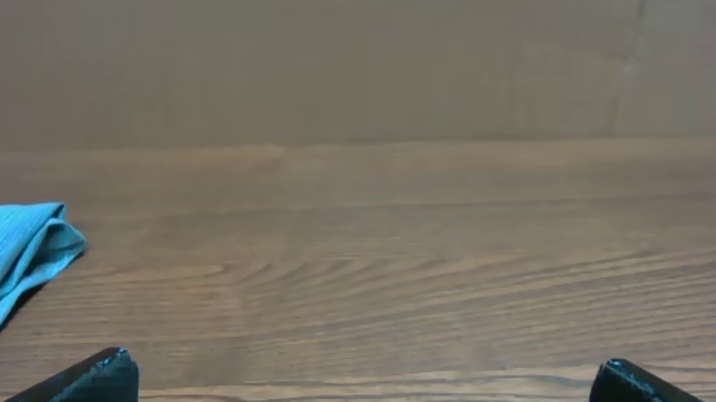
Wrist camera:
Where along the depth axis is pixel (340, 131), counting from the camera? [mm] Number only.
618
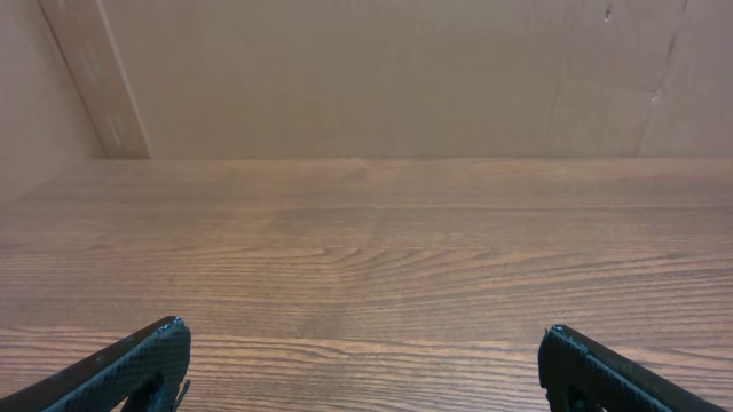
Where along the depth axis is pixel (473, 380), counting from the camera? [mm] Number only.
266
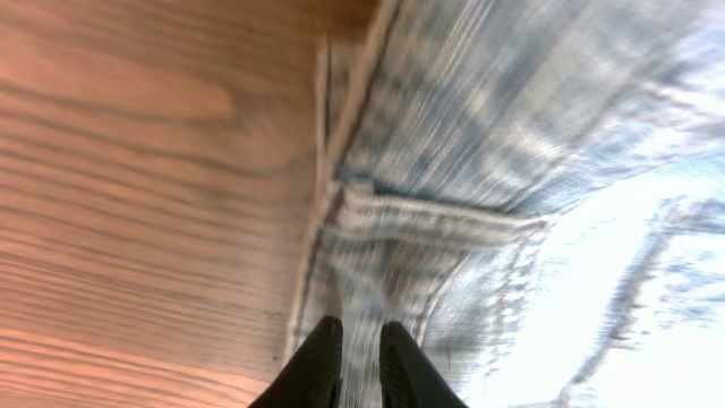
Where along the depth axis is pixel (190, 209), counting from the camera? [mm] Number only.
129
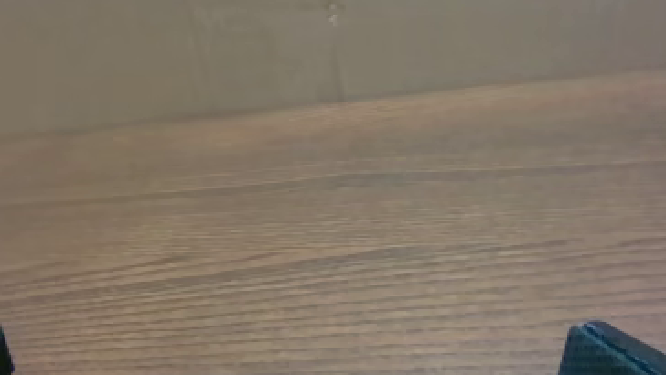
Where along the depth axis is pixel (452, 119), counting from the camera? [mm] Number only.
567
